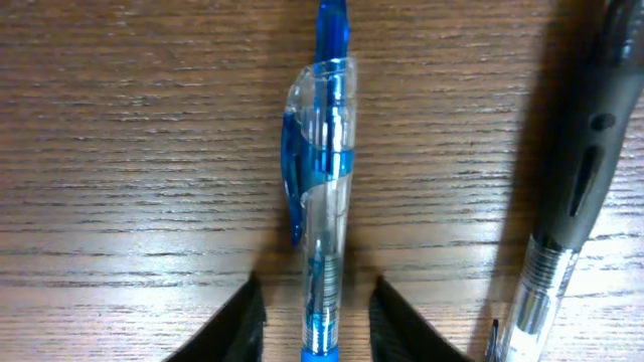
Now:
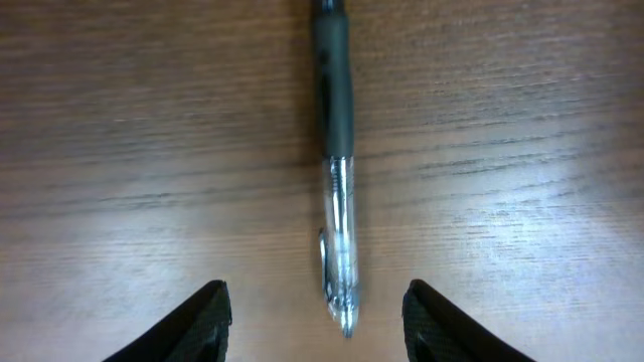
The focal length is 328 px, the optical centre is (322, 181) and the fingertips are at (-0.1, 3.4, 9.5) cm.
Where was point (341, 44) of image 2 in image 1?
[627, 107]
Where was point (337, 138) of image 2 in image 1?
[577, 226]
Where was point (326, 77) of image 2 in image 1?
[595, 150]
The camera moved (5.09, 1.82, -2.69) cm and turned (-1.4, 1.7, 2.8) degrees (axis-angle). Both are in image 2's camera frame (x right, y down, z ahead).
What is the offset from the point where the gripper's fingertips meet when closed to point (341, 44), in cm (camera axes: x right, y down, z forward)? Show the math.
Same point in image 1: (627, 107)
Lens distortion: small
With the camera's turn undone = (627, 107) rotated by (1.4, -1.7, -2.8) degrees = (607, 86)
Parallax in x = 607 − 341 = 266 px
Pixels from centre = 607 − 322 = 285 px
Depth = (focal length × move right − pixels from centre × move ahead) / parallax = (328 × 5.09 − 285 × (-2.69)) / 266 = (1669.52 − (-766.65)) / 266 = 2436.17 / 266 = 9.2 cm
Right of the camera = (x − centre x) × depth / focal length = (341 − 322) × 9.2 / 328 = 0.5 cm
Down from the camera = (y − centre y) × depth / focal length = (44 − 181) × 9.2 / 328 = -3.8 cm
From the fingertips = (right, down, depth) − fingertips = (0.5, -3.8, 9.2) − (-0.1, 3.4, 9.5) = (0.6, -7.2, -0.3) cm
Between the fingers? no
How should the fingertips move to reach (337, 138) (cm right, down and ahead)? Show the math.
Same point in image 1: (577, 226)
Lens distortion: small
With the camera's turn undone = (577, 226) rotated by (1.4, -1.7, -2.8) degrees = (563, 205)
Parallax in x = 563 − 337 = 226 px
Pixels from centre = 563 − 322 = 241 px
Depth = (focal length × move right − pixels from centre × move ahead) / parallax = (328 × 5.09 − 241 × (-2.69)) / 226 = (1669.52 − (-648.29)) / 226 = 2317.81 / 226 = 10.3 cm
Right of the camera = (x − centre x) × depth / focal length = (337 − 322) × 10.3 / 328 = 0.5 cm
Down from the camera = (y − centre y) × depth / focal length = (138 − 181) × 10.3 / 328 = -1.4 cm
From the fingertips = (right, down, depth) − fingertips = (0.5, -1.4, 10.3) − (-0.1, 3.4, 9.5) = (0.6, -4.8, 0.8) cm
Between the fingers? no
